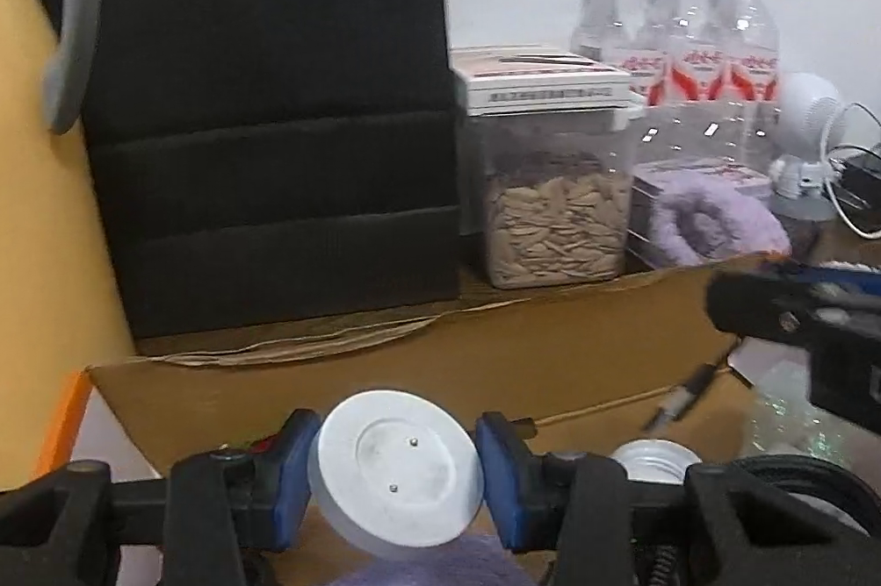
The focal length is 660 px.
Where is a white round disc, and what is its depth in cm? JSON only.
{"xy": [396, 469], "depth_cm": 13.4}
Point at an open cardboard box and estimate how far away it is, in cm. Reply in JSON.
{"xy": [405, 373], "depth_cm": 27.3}
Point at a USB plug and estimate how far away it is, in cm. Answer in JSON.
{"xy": [677, 403], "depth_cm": 30.3}
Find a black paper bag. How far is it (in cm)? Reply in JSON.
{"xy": [273, 75], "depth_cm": 37.7}
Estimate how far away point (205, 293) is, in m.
0.414
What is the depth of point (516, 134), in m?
0.391
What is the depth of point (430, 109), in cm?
39.0
